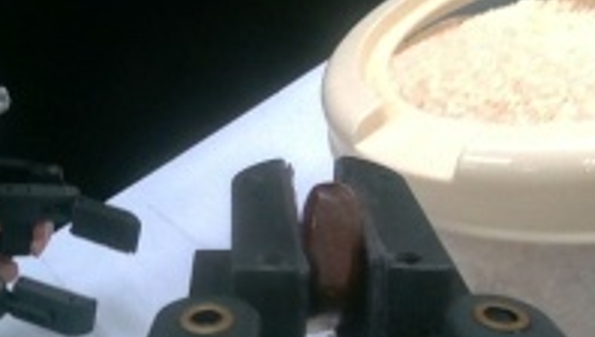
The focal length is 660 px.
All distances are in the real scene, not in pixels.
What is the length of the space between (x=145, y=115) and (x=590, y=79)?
107.9 centimetres

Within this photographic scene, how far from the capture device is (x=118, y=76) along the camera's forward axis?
1183mm

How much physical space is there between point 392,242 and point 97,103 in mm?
1159

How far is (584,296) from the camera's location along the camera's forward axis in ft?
0.631

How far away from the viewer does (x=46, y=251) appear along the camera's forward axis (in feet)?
1.712

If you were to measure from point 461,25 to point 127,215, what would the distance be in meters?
0.212

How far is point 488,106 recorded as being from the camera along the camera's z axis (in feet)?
0.718

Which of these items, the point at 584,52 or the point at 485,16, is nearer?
the point at 584,52

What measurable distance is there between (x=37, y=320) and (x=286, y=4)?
3.690ft

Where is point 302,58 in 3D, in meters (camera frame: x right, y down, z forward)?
(0.006, -0.231, 1.388)

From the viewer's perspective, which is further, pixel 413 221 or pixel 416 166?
pixel 416 166

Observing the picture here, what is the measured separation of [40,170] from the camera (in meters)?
0.379

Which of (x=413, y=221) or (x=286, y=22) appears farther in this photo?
(x=286, y=22)

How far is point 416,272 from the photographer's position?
3.07 inches

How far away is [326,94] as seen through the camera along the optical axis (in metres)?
0.240

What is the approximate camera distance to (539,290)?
7.83 inches

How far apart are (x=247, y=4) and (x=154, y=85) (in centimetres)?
25.0

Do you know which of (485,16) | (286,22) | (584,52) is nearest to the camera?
(584,52)

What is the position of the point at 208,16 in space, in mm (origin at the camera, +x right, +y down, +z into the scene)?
(-174, -293, 1256)

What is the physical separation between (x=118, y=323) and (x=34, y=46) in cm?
80.9

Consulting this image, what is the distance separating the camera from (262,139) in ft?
1.863

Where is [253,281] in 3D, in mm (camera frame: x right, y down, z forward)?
(-5, 14, 79)

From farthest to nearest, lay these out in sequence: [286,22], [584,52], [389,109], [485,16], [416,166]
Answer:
[286,22], [485,16], [584,52], [389,109], [416,166]
